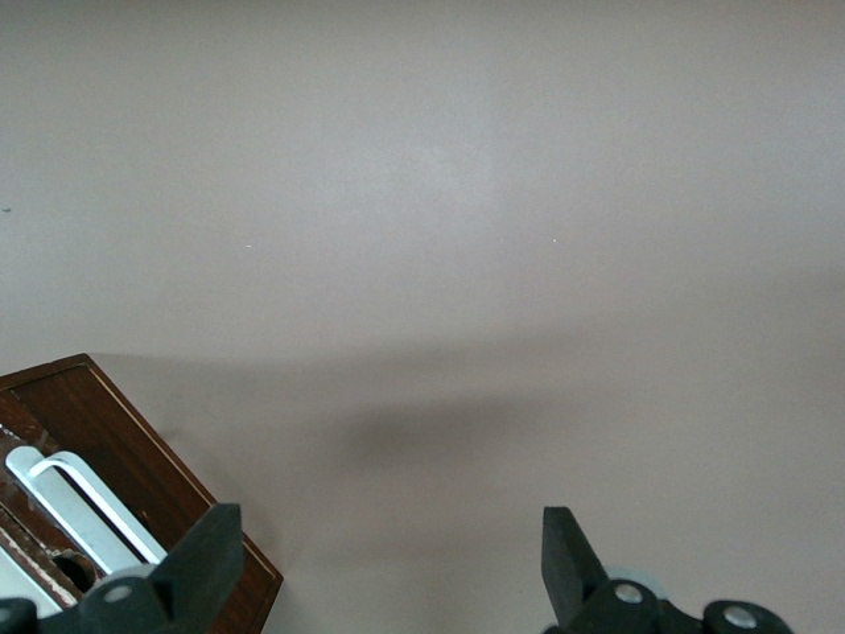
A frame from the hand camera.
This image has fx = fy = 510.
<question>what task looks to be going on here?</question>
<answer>probably opening or closing some wooden furniture</answer>
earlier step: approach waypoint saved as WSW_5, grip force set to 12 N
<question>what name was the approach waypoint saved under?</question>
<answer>it was saved as WSW_5</answer>
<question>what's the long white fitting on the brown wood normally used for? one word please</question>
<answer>pulling</answer>
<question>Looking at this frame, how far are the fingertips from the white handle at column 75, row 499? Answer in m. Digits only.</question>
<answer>0.386</answer>
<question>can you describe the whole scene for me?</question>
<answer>most of the view is a plain greyish surface with soft shadows across it. at the lower left there's a dark brown wooden piece with worn edges and pale metal fittings. two black gripper fingers poke in from the bottom.</answer>
